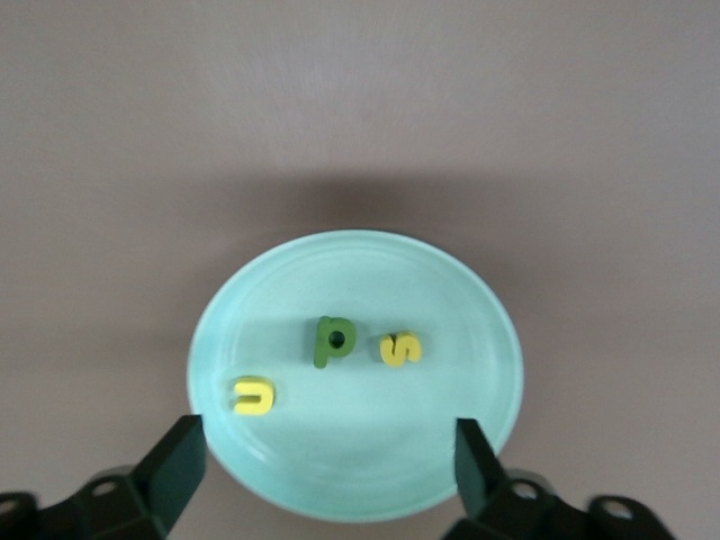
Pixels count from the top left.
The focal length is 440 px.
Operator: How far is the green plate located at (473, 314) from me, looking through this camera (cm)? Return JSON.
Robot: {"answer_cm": 25.7}
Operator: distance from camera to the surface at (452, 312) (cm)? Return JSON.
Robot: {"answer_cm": 26.2}
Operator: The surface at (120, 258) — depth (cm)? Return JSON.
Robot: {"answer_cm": 26.1}
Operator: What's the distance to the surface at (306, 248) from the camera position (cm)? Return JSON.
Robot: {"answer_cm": 23.9}
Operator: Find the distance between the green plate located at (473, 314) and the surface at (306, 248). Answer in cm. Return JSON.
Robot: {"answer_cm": 10.5}
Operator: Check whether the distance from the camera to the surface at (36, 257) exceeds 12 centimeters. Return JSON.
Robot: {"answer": true}
